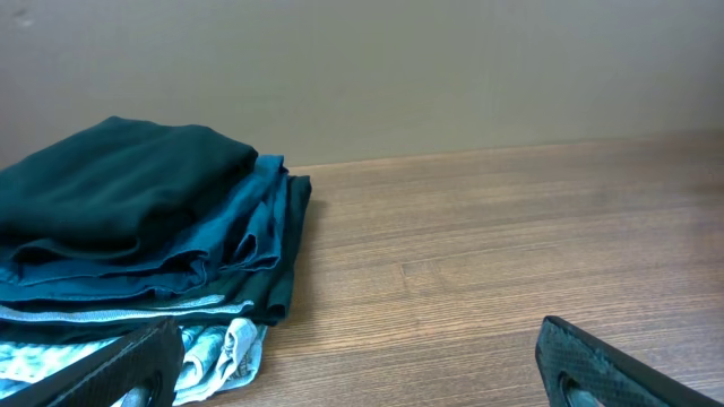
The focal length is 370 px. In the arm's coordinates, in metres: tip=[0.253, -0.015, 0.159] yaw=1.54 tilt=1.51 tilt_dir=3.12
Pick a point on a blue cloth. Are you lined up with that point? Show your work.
Blue cloth: at (242, 227)
Where the gripper would land, going straight down: below the picture
Gap right in the picture ≈ -0.109 m
Gap up in the picture ≈ 0.202 m
Picture right, in the arm's axes = (cos(yaw), sin(yaw)) = (cos(1.54), sin(1.54)) = (0.031, 1.000)
Picture up, in the arm's axes = (-sin(yaw), cos(yaw)) = (-1.000, 0.031)
Move = gap right × picture right + gap up × picture up = -0.109 × (0.031, 1.000) + 0.202 × (-1.000, 0.031) = (-0.205, -0.103) m
Target = tip + move = (0.253, -0.015) + (-0.205, -0.103) = (0.048, -0.118) m
Length of the move = √((-0.205)² + (-0.103)²) = 0.229 m
Lined up (within 0.02 m)? 0.229 ≥ 0.02, so no
